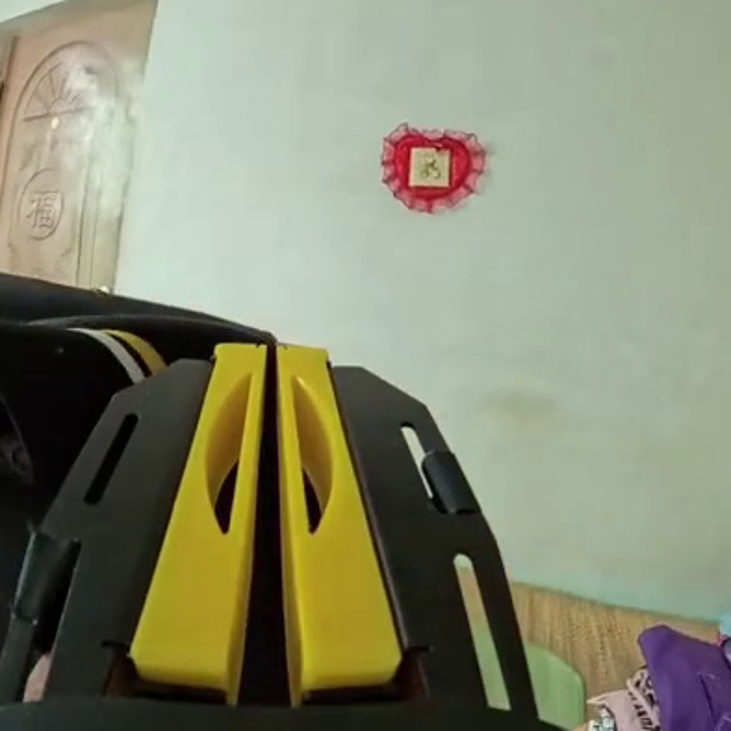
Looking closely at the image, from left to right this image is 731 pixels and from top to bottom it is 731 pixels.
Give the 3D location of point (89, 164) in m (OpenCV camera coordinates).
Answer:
(-1.097, -0.831, 1.821)

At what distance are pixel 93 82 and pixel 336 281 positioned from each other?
4.642 feet

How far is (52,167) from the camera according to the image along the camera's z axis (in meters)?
1.875

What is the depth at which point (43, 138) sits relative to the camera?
1881mm

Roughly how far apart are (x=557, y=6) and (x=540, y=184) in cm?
56.2

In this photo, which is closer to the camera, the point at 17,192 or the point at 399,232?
the point at 399,232

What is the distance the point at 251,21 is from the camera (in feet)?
4.963

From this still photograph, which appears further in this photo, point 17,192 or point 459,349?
point 17,192

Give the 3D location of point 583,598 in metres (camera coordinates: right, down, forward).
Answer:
(0.662, 0.671, 1.402)

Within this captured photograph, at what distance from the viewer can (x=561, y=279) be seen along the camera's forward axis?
136.7cm

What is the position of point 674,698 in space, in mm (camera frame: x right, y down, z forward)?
(436, 437, 562)

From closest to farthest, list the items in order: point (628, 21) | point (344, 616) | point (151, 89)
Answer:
1. point (344, 616)
2. point (628, 21)
3. point (151, 89)

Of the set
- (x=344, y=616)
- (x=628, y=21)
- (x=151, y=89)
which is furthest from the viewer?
(x=151, y=89)

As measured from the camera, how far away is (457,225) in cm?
142.3

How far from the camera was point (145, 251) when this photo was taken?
1.679m

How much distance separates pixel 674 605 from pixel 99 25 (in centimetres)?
300.9

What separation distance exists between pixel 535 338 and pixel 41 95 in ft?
7.472

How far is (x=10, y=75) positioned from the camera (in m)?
1.915

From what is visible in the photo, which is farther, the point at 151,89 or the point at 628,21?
the point at 151,89

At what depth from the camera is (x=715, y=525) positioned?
1303 mm

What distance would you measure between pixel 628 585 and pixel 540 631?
1.170 feet

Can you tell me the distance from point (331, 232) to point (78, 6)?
1630 millimetres

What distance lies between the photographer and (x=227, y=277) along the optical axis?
5.271 ft
